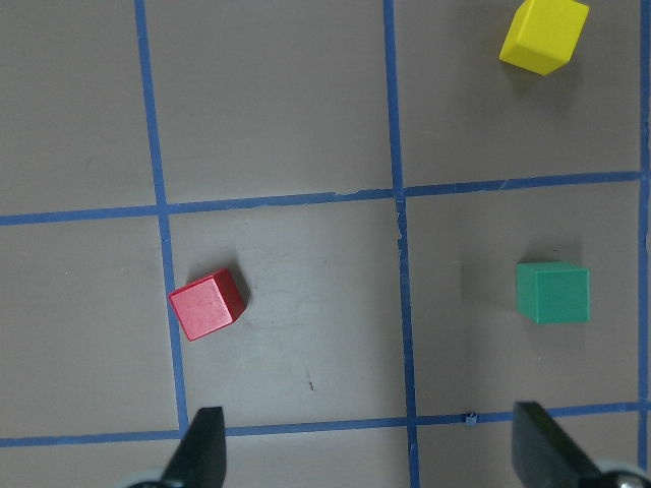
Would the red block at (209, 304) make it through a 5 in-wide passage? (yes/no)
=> Yes.
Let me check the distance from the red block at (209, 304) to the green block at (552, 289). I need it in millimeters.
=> 314 mm.
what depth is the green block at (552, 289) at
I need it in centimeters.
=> 42.7 cm.
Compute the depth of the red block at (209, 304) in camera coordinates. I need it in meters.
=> 0.437 m.
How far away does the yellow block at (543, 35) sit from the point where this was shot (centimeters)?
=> 40.4 cm.
